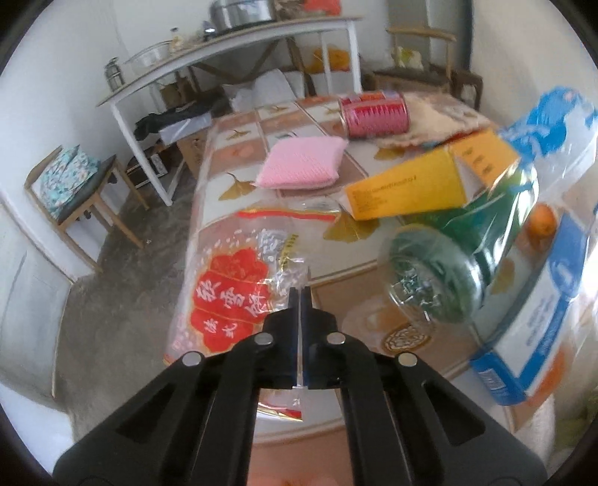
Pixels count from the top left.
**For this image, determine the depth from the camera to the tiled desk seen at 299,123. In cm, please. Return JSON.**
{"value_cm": 38.3}

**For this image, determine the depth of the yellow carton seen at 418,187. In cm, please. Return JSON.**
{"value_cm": 11.4}

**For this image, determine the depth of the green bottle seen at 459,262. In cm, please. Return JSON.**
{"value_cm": 8.4}

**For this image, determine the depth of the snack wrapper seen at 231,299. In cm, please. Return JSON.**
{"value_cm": 14.2}

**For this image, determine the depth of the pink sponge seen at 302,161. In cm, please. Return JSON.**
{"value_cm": 23.1}

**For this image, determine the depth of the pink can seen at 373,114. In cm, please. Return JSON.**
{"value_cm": 25.4}

